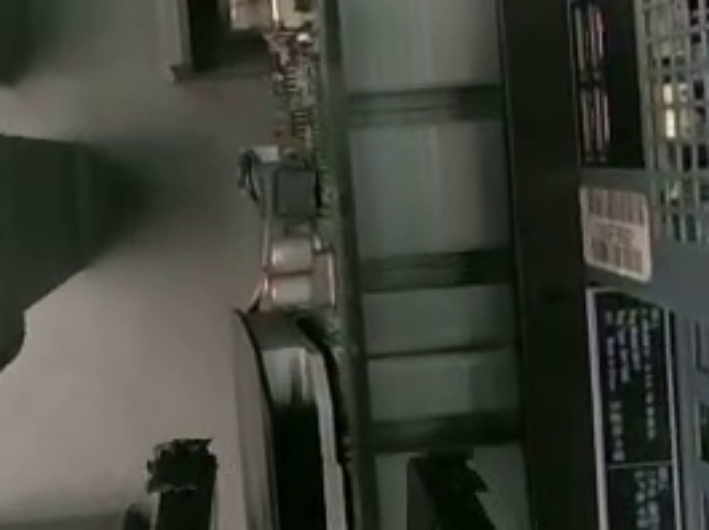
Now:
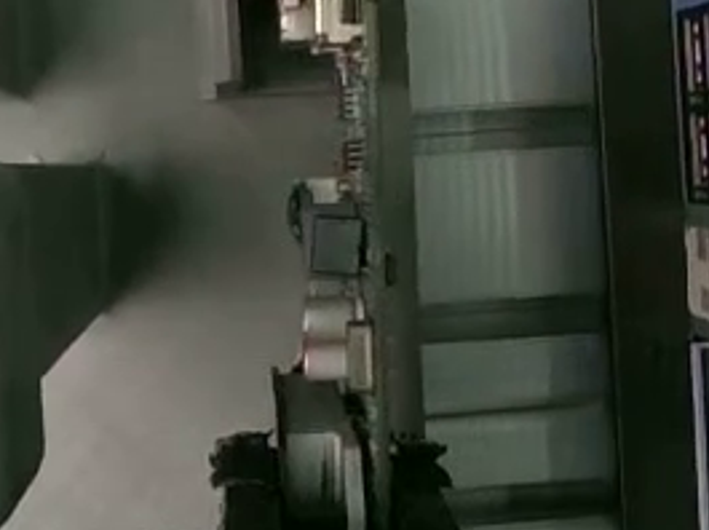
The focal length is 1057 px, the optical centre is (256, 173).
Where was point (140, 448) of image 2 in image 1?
[113, 388]
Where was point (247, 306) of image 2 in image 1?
[204, 263]
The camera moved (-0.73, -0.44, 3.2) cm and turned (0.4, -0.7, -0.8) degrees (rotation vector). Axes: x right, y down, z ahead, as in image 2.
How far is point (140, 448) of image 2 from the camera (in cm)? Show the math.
Match in image 1: (113, 388)
Lens distortion: small
Without the rotation = (113, 388) rotated by (-0.4, 0.7, 0.8) degrees = (123, 393)
Parallax in y = 393 - 448 = -55 px
Pixels from centre = 393 - 173 = 220 px
Depth = (focal length * move down - pixels from centre * move ahead) / parallax = (1057 * (-0.44) - 220 * 3.2) / (-55) = (-465.08 - 704) / (-55) = -1169.08 / (-55) = 21.3 cm
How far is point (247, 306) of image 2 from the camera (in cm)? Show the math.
Match in image 1: (204, 263)
Lens distortion: small
Without the rotation = (204, 263) rotated by (-0.4, 0.7, 0.8) degrees = (216, 270)
Parallax in y = 270 - 306 = -36 px
Pixels from centre = 270 - 173 = 97 px
Depth = (focal length * move down - pixels from centre * move ahead) / parallax = (1057 * (-0.44) - 97 * 3.2) / (-36) = (-465.08 - 310.4) / (-36) = -775.48 / (-36) = 21.5 cm
